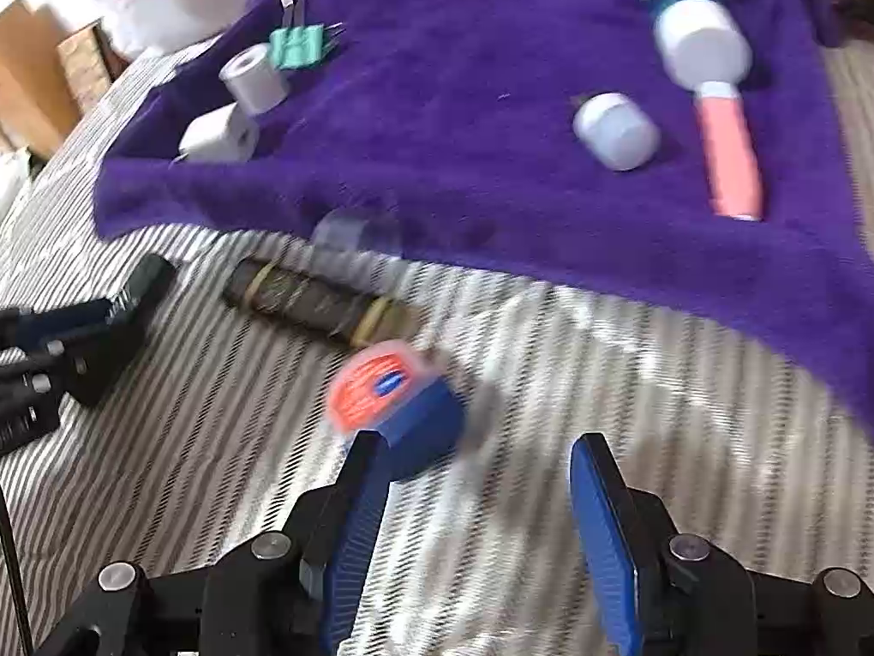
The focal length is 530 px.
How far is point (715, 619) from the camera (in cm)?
5.8
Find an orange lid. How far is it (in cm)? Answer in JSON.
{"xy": [367, 387], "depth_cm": 14.7}
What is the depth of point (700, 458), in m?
0.135
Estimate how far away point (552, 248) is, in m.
0.157
